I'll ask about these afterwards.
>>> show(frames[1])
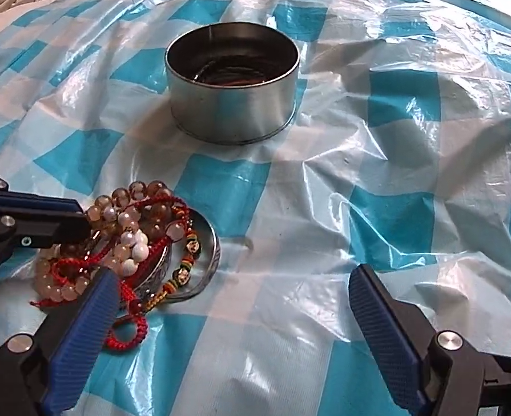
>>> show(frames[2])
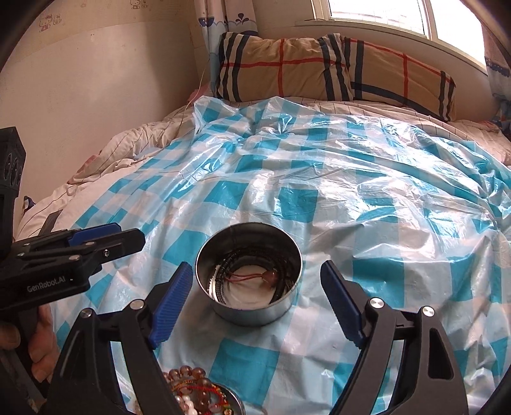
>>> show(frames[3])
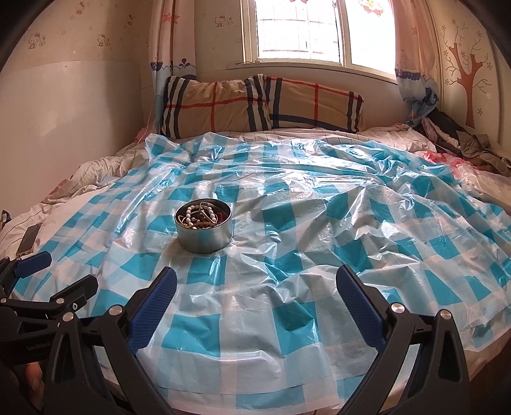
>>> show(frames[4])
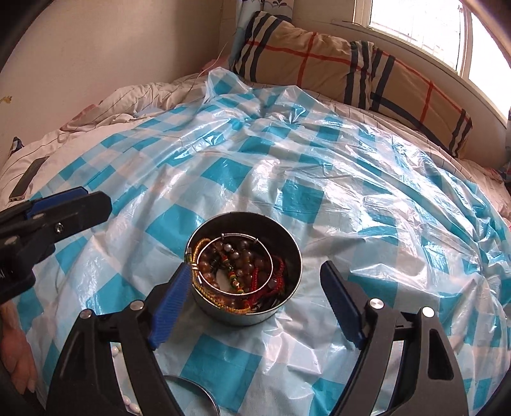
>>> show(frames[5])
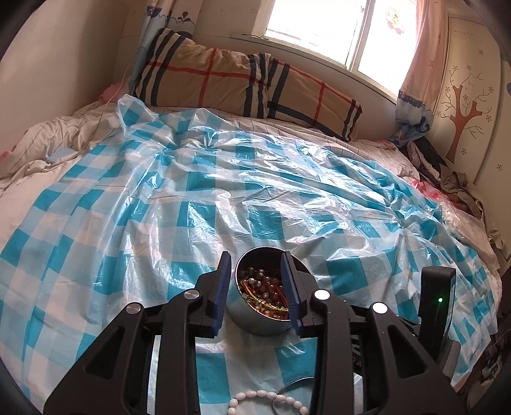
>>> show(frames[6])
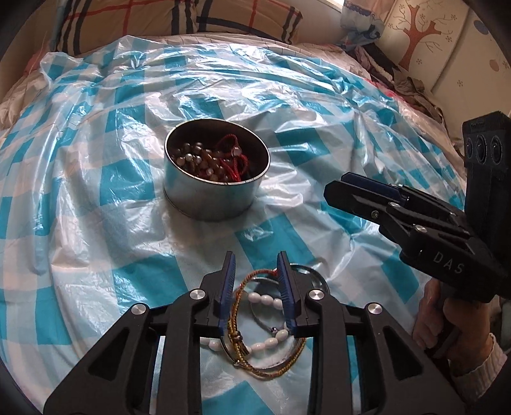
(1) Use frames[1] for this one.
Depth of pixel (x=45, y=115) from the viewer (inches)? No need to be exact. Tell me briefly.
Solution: Pixel (x=45, y=115) appears at a camera distance of 10 inches.
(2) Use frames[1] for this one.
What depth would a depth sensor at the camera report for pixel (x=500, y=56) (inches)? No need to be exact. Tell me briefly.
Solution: From where the picture was taken, pixel (x=500, y=56) is about 10 inches away.
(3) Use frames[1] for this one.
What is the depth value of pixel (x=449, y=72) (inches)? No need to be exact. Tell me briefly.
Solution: Pixel (x=449, y=72) sits 9 inches from the camera.
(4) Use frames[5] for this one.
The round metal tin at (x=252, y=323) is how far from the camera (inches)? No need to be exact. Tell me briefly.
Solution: Looking through the camera, the round metal tin at (x=252, y=323) is about 7 inches away.
